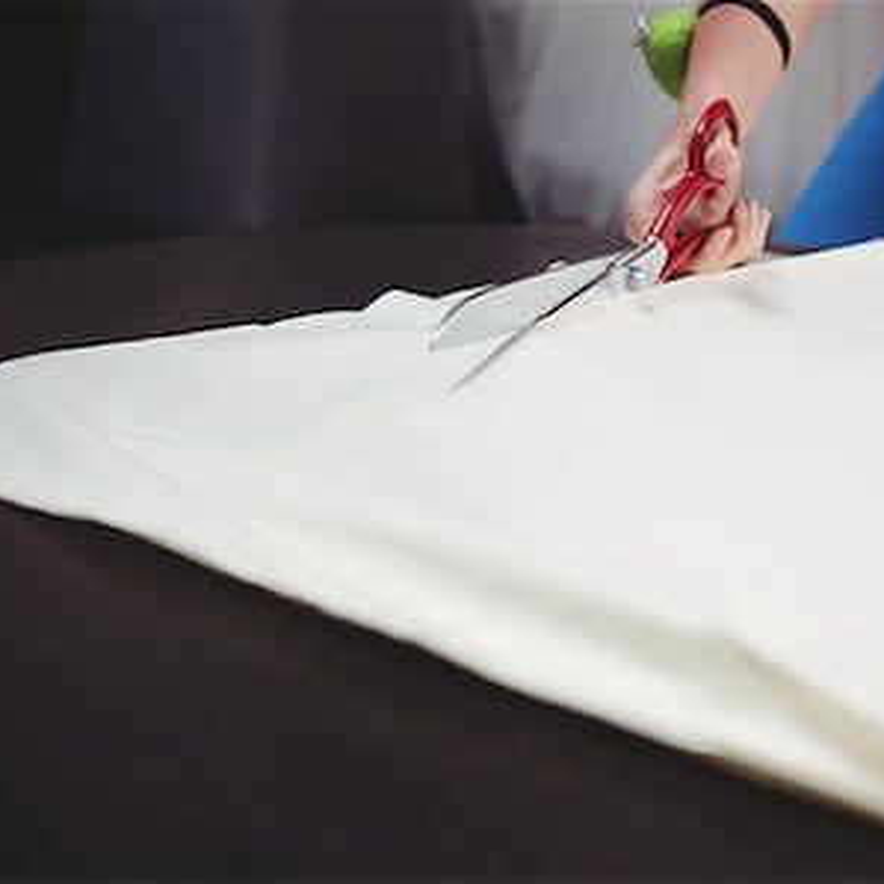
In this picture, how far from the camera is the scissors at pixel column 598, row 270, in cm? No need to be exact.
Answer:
110
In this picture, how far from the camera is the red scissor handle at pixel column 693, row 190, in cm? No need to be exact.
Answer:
122
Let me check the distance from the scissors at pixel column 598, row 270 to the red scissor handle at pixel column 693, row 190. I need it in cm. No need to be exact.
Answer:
14
